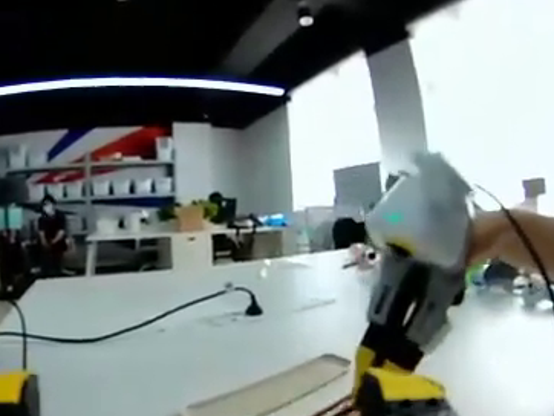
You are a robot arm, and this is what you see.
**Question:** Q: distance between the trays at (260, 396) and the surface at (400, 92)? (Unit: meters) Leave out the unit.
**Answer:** 3.11

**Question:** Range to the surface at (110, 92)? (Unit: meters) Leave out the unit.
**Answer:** 4.14

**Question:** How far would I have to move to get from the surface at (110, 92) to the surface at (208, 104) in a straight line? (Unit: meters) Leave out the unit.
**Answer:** 1.77

